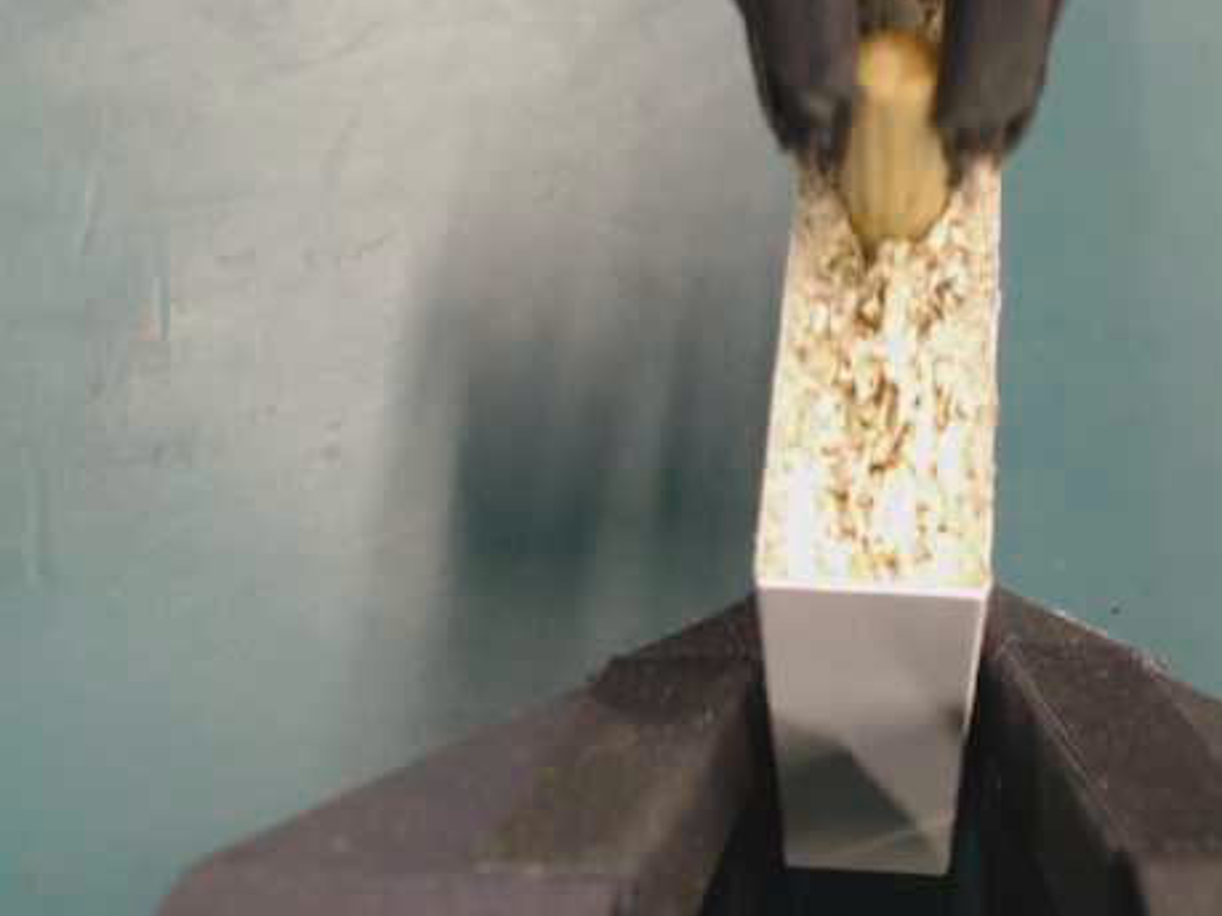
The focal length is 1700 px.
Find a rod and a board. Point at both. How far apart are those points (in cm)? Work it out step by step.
Rod: pixel (898, 147), depth ≈ 11.7 cm
Board: pixel (882, 411), depth ≈ 11.8 cm
Gap across the image ≈ 1.8 cm
Depth gap = 11.8 − 11.7 = 0.1 cm
Straight-line distance = √(gap across the image² + depth gap²) = √(1.8² + 0.1²) = 1.8 cm
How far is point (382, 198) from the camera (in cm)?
17.0
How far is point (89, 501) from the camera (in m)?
0.154
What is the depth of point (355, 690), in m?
0.146
